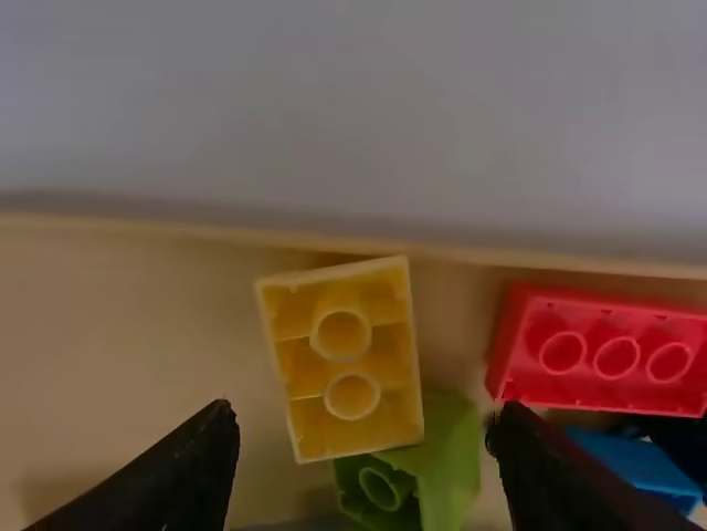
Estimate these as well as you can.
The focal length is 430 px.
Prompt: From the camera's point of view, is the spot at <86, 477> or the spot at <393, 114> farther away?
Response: The spot at <86, 477>, it's more distant.

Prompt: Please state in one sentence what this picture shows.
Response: The picture shows several colourful plastic toy bricks on a tan surface, viewed from between two dark gripper fingers.

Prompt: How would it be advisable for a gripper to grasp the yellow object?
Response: By two opposite outer sides.

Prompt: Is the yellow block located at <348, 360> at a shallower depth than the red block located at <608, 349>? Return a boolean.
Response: True

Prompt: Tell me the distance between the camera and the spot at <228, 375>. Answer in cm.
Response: It's roughly 12.2 cm from the lens.

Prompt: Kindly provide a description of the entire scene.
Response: A yellow plastic brick with its hollow underside showing lies near the centre, partly over a green brick, while a red brick and a partly hidden blue piece are at the right. They are on a tan surface, and a plain grey area fills the upper part of the view. Two dark gripper fingers extend in from the bottom of the picture.

